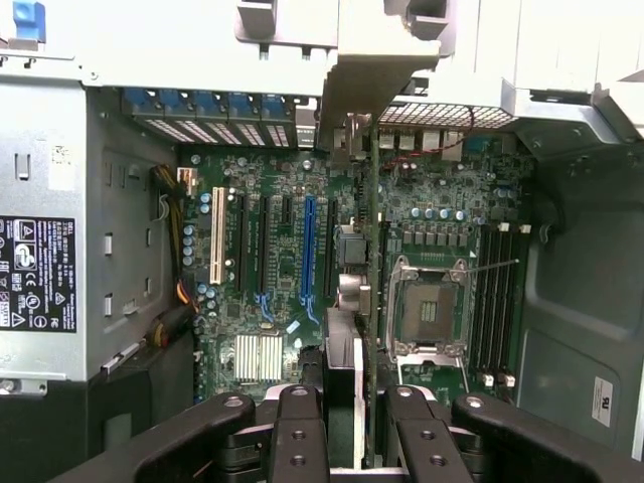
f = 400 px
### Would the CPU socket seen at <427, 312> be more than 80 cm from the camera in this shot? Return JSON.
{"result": false}

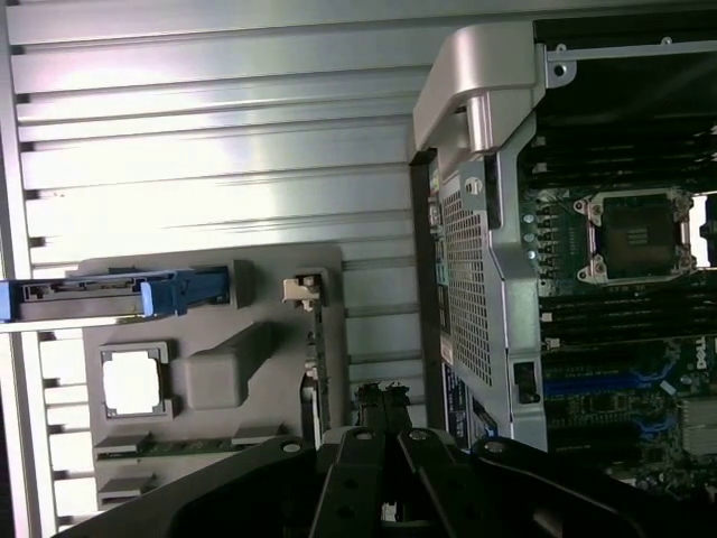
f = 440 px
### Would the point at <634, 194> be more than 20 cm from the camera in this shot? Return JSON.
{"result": true}

